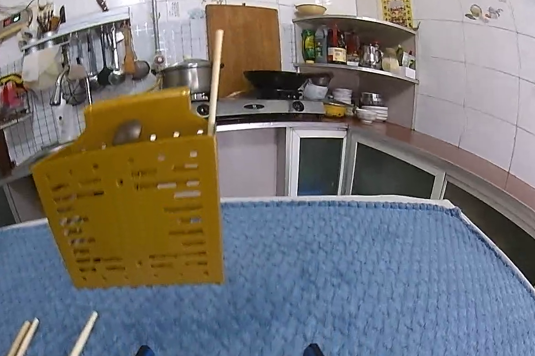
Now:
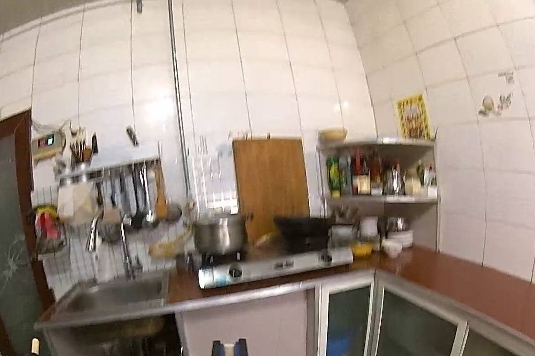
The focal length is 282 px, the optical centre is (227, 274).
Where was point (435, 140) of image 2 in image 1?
[418, 30]
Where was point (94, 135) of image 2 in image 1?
[62, 6]
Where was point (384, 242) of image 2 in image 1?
[358, 109]
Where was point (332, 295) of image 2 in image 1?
[303, 139]
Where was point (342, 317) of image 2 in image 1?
[314, 172]
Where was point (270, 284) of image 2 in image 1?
[239, 121]
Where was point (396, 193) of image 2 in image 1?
[373, 65]
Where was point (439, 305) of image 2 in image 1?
[415, 156]
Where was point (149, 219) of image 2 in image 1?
[116, 73]
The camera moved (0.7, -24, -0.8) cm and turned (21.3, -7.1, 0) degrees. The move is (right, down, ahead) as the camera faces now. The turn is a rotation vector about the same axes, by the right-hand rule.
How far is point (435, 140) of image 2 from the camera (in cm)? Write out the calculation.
Match in image 1: (418, 30)
Lens distortion: too large to triangulate
Depth ~ 112.7 cm
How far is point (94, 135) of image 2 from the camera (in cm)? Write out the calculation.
Match in image 1: (62, 6)
Lens distortion: too large to triangulate
Depth ~ 131.3 cm
